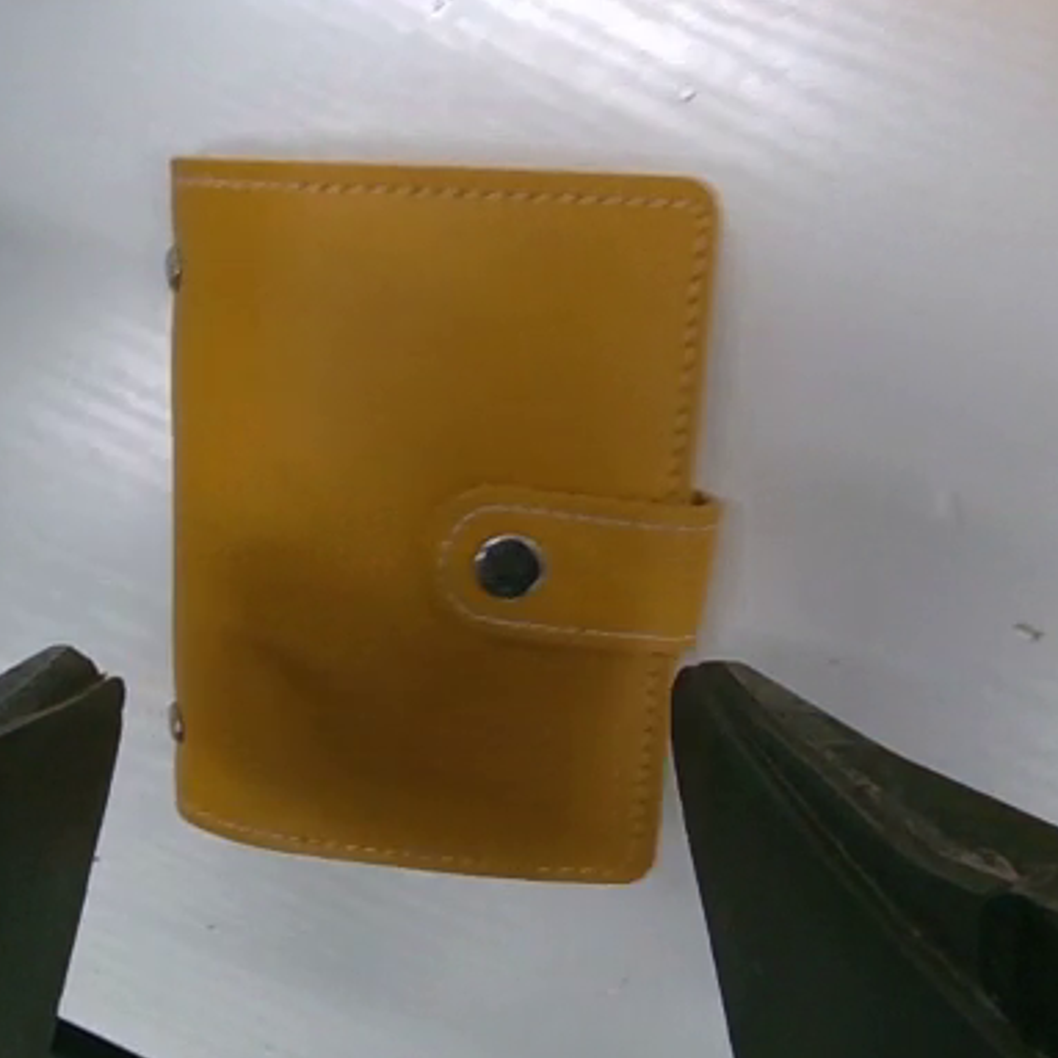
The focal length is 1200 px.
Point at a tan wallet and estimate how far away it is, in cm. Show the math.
Position in the image: (448, 523)
Edge pixels: (447, 169), (447, 871)
Span in the image = 871 − 169 = 702 px
Physical span ≈ 10.6 cm
Distance from the camera = focal length × physical span ÷ span in the image = 1200 × 10.6 ÷ 702 = 18.1 cm
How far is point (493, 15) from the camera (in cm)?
16.8
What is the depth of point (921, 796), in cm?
9.5
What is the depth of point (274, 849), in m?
0.195
